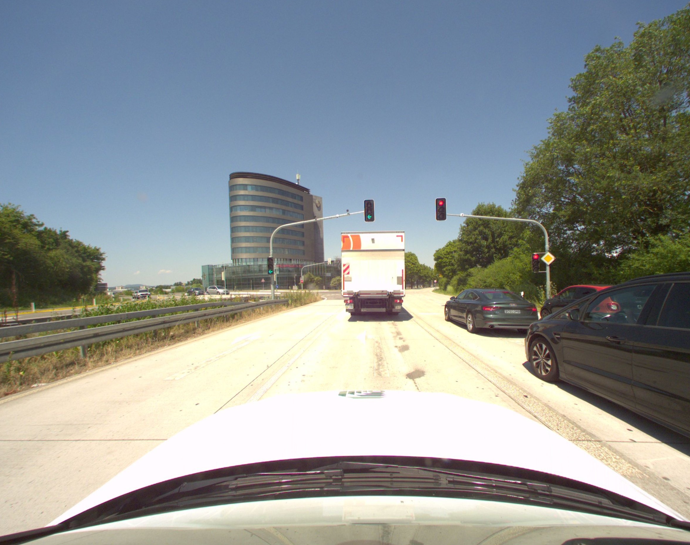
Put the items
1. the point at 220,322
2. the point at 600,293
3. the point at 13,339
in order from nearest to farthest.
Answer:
the point at 600,293 → the point at 13,339 → the point at 220,322

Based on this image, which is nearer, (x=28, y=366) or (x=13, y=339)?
(x=28, y=366)

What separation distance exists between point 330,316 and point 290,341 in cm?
586

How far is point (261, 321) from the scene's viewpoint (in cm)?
1238

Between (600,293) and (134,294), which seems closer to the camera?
(600,293)

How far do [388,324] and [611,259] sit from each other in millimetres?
17895

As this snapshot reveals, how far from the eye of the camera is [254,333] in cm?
917

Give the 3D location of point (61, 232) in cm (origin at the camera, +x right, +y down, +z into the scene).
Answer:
(-4292, -598, 4582)

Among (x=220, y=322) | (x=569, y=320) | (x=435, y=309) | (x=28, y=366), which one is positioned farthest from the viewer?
(x=435, y=309)

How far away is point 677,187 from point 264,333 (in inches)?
843

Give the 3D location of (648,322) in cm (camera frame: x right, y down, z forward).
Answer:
(309, 50, 275)

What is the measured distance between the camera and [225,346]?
7.48 meters

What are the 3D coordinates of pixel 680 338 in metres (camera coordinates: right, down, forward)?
(3.04, 0.59, 2.43)

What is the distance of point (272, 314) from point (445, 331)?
939 centimetres

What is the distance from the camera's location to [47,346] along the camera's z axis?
17.5ft

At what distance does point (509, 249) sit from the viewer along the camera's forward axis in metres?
39.2

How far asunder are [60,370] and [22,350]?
73cm

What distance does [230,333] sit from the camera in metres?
9.47

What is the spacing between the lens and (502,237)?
3917cm

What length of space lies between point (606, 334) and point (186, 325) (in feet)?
34.7

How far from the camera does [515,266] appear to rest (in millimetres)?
26652

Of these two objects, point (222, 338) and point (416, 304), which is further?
point (416, 304)

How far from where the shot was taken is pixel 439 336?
8.11m
